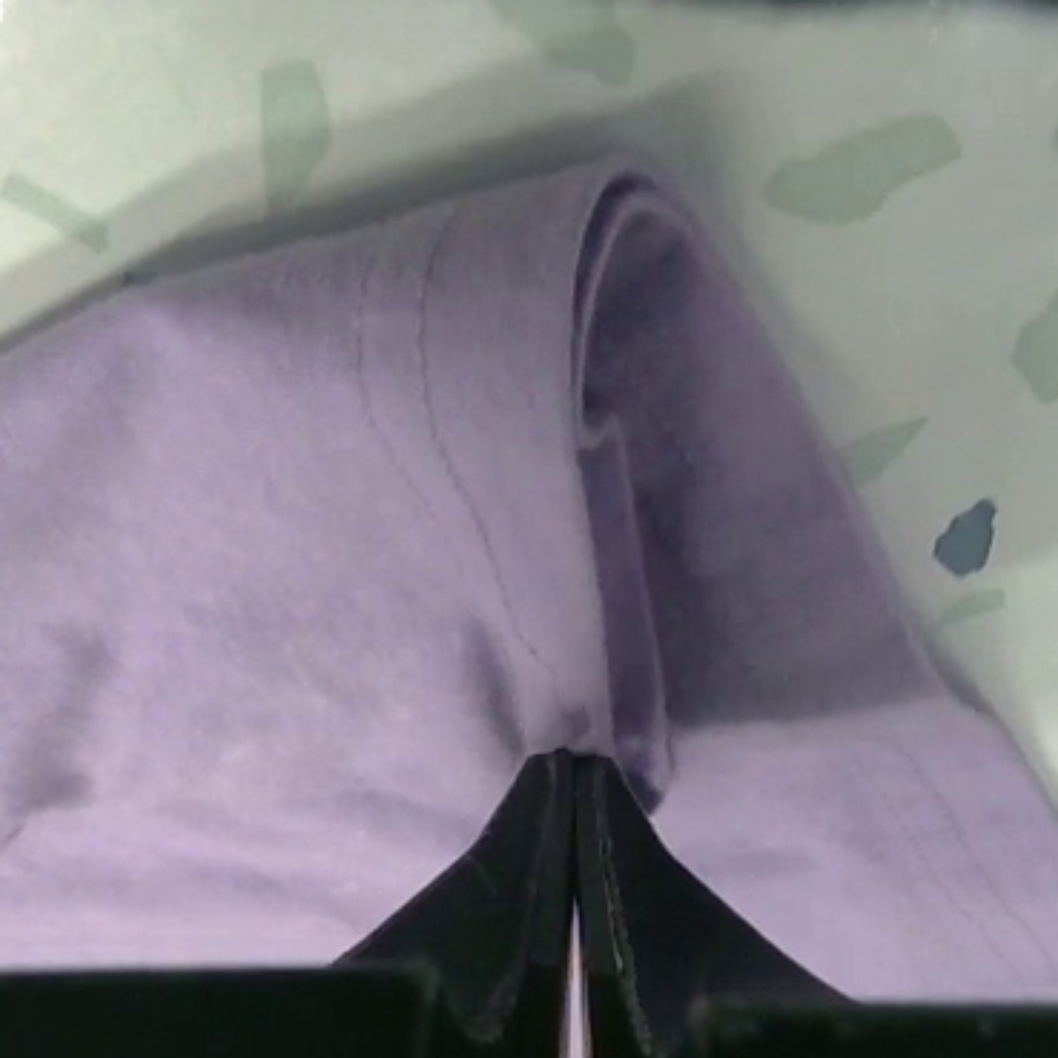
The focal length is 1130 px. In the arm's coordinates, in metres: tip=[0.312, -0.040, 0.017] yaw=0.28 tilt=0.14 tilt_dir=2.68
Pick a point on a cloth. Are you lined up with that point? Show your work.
Cloth: at (150, 649)
Where the gripper would land: (581, 723)
Gap right in the image: about -0.057 m
Gap up in the image: about 0.010 m
Image right, in the arm's axes = (cos(yaw), sin(yaw)) = (cos(0.28), sin(0.28)) = (0.961, 0.276)
Image up, in the arm's axes = (-sin(yaw), cos(yaw)) = (-0.276, 0.961)
Move = gap right * image right + gap up * image up = -0.057 * (0.961, 0.276) + 0.010 * (-0.276, 0.961) = (-0.058, -0.006) m
Goal = tip + move = (0.312, -0.040) + (-0.058, -0.006) = (0.254, -0.046) m
Length of the move = sqrt((-0.058)^2 + (-0.006)^2) = 0.058 m
Lined up (within 0.02 m)? 0.058 >= 0.02, so no
